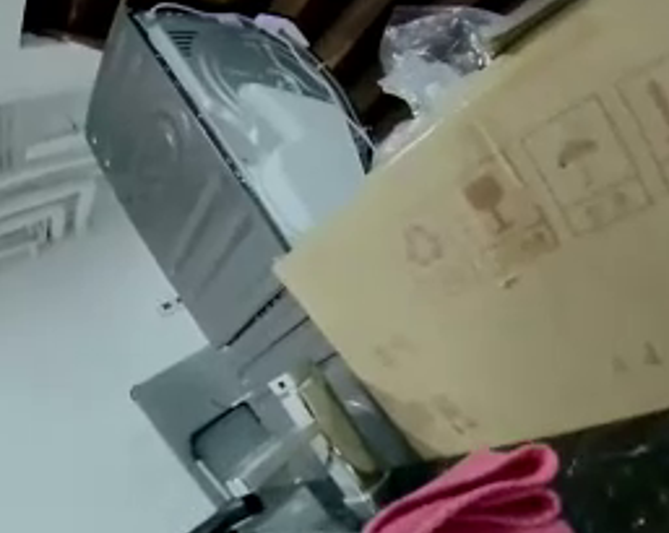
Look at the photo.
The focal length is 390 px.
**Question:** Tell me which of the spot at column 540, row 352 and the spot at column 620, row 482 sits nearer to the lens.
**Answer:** spot at column 620, row 482

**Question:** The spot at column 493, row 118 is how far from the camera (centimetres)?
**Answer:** 22.5

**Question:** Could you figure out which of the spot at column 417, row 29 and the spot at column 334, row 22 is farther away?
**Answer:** spot at column 334, row 22

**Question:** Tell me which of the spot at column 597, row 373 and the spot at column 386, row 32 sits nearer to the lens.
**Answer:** spot at column 597, row 373

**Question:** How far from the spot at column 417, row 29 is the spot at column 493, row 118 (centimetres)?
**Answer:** 24.4

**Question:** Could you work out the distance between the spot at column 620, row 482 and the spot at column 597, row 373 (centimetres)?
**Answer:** 8.4

